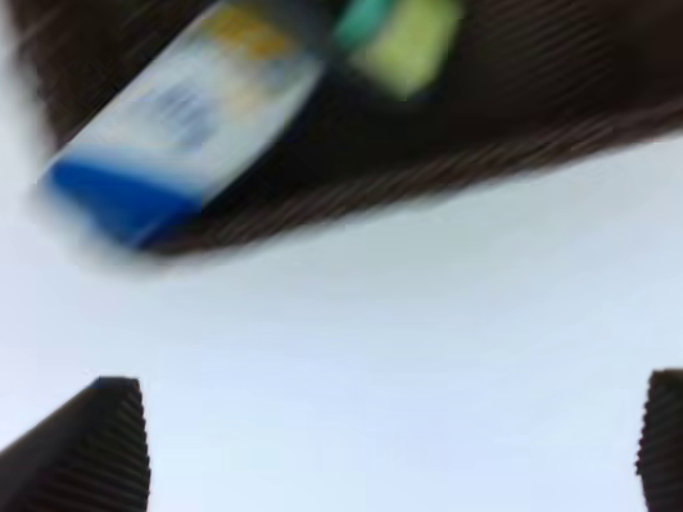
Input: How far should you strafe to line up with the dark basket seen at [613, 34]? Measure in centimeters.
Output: Maybe 12.0 cm to the right.
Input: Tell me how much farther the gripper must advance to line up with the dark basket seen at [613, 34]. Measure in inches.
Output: Something like 11.7 in.
